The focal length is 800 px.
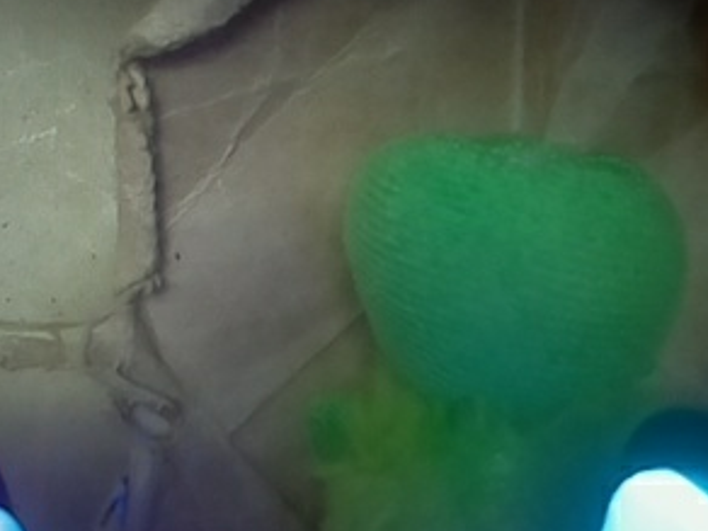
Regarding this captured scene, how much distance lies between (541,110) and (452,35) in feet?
0.052

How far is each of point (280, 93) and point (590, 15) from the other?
0.142ft

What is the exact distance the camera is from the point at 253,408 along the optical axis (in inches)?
4.20

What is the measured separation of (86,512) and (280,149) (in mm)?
54

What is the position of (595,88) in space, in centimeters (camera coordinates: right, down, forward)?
(3.3, -2.4, 10.8)

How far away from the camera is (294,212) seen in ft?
0.345

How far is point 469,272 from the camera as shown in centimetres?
9.3

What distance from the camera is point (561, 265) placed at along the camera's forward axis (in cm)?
9.3

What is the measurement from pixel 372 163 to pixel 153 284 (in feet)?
0.106

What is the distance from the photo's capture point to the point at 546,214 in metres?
0.093

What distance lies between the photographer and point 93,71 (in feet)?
0.327

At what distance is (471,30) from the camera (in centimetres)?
10.7

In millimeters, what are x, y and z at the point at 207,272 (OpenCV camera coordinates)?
(-19, 1, 104)

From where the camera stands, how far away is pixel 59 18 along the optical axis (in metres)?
0.098

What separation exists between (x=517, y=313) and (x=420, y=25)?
0.133 ft

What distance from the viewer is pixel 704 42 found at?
0.105m

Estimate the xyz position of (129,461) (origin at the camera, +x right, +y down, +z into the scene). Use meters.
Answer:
(-0.029, 0.026, 0.104)
